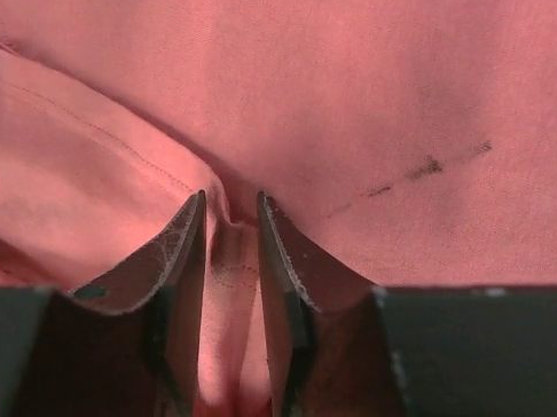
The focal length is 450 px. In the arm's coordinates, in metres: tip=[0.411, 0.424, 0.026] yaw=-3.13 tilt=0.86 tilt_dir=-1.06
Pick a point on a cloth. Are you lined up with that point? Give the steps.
Cloth: at (366, 45)
Going straight down, the gripper lands at: (242, 200)
Gap right in the image ≈ 0.041 m
Gap up in the image ≈ 0.052 m
Image right, in the arm's axes = (cos(yaw), sin(yaw)) = (cos(-3.13), sin(-3.13)) = (-1.000, -0.012)
Image up, in the arm's axes = (-sin(yaw), cos(yaw)) = (0.012, -1.000)
Move = gap right · image right + gap up · image up = 0.041 · (-1.000, -0.012) + 0.052 · (0.012, -1.000) = (-0.040, -0.052) m
Goal = tip + move = (0.411, 0.424) + (-0.040, -0.052) = (0.371, 0.372) m
Length of the move = √((-0.040)² + (-0.052)²) = 0.066 m
Lined up (within 0.02 m)? 0.066 ≥ 0.02, so no
